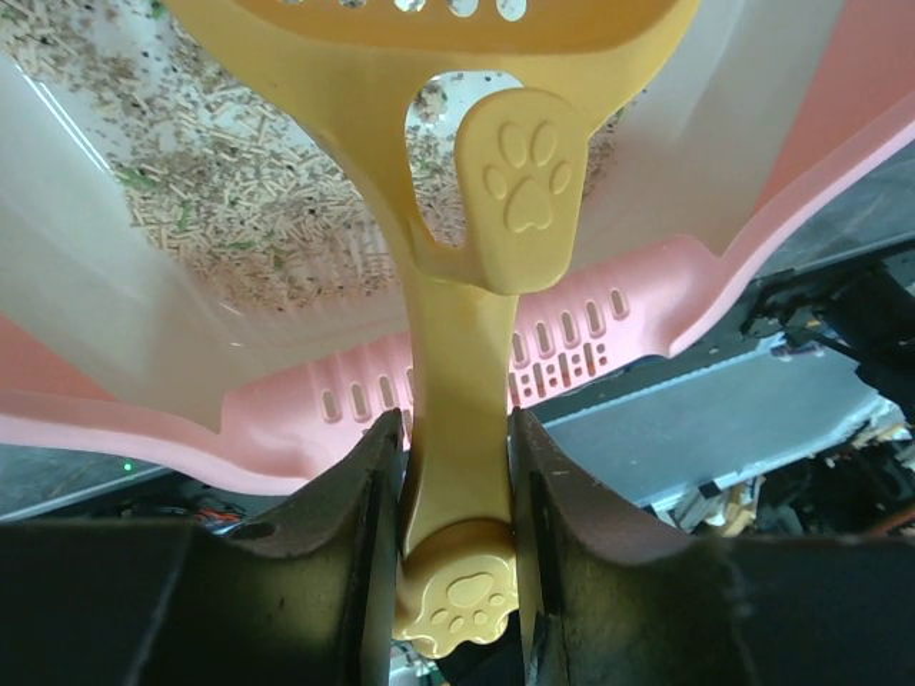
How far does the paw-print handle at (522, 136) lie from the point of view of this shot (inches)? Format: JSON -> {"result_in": 3.4}
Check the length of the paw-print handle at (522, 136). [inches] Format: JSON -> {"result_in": 1.3}
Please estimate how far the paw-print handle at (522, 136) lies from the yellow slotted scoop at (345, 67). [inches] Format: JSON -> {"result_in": 1.2}
